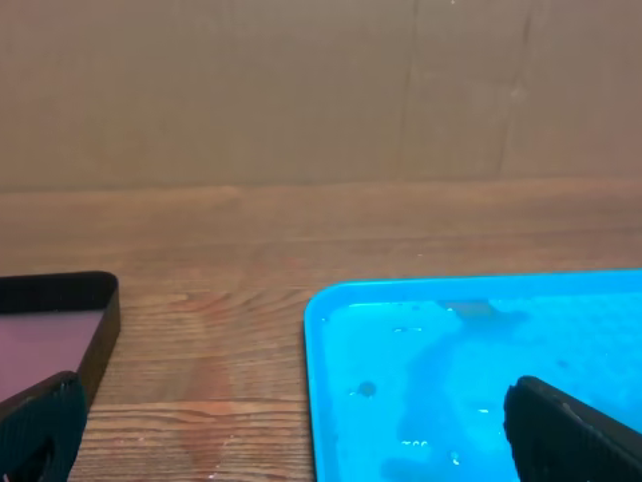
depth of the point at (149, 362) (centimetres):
32
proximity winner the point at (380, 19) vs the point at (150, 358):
point at (150, 358)
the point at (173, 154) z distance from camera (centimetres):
59
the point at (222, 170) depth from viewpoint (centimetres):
60
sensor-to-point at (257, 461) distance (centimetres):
26
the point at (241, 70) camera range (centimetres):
54
